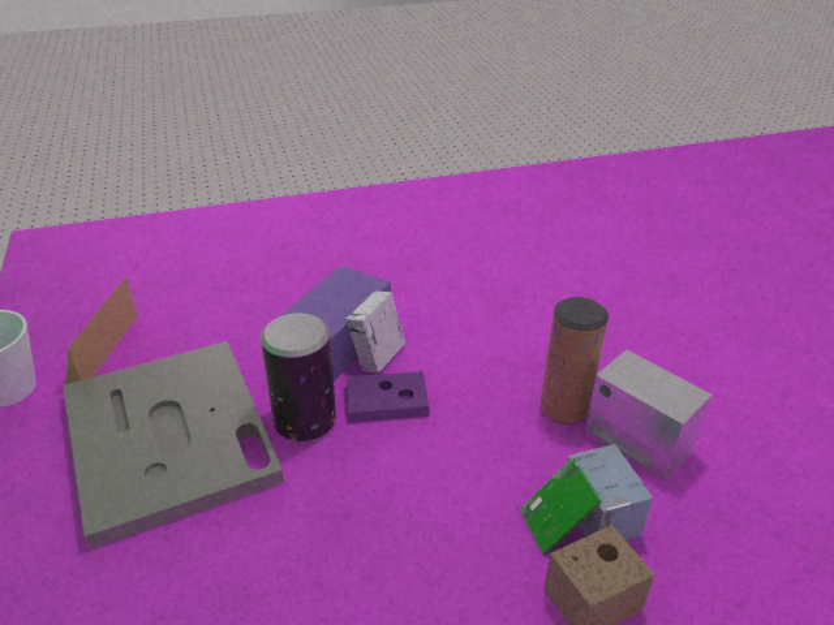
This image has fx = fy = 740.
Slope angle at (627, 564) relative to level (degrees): 0
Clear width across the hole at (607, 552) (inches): 0.7
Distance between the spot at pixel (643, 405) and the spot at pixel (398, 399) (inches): 9.9
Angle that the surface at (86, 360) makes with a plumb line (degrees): 0
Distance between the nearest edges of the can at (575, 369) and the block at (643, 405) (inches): 0.3
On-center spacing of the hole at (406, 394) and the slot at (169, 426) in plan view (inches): 9.7
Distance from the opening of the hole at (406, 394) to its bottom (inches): 0.3
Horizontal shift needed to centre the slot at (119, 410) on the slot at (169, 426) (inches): 2.5
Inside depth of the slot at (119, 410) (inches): 0.3
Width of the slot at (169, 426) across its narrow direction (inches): 1.3
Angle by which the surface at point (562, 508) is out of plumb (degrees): 39
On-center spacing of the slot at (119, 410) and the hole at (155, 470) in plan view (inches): 4.0
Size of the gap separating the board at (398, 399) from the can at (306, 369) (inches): 0.5
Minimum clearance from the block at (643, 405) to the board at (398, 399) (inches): 6.5
